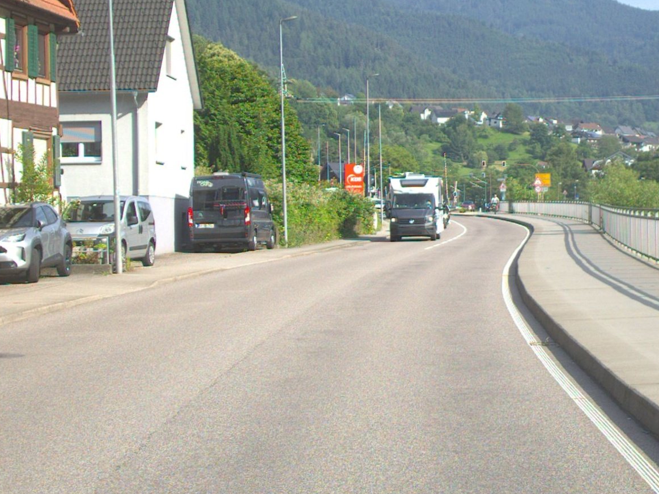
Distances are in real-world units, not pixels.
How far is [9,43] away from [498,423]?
99.1ft

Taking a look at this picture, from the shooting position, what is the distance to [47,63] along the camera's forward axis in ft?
147

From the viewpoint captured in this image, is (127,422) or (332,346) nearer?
(127,422)

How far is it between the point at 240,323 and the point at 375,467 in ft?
47.4

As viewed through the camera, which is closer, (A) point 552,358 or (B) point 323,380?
(B) point 323,380

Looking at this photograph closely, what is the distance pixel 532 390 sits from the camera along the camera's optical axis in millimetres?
16517

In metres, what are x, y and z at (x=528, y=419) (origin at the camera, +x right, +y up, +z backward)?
(1.47, -1.26, -14.27)

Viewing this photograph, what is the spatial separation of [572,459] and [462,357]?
8.09 metres

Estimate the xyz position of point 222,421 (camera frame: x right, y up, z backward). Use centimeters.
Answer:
(-78, -126, -1424)

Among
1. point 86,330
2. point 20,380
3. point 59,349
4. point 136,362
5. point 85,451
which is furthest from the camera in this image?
point 86,330

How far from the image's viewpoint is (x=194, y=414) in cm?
1466

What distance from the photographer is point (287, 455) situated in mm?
12257

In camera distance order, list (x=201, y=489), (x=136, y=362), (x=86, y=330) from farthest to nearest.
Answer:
(x=86, y=330) → (x=136, y=362) → (x=201, y=489)

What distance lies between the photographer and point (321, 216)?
74.3 m

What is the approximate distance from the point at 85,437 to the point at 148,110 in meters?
45.5

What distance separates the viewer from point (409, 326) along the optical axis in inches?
1002

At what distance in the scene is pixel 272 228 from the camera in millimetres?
63437

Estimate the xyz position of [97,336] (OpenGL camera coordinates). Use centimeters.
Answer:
(-278, -106, -2335)

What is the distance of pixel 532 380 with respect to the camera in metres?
17.5

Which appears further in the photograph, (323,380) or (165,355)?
(165,355)

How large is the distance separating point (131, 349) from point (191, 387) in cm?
465

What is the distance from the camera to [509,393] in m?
16.4

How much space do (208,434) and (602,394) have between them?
4230mm
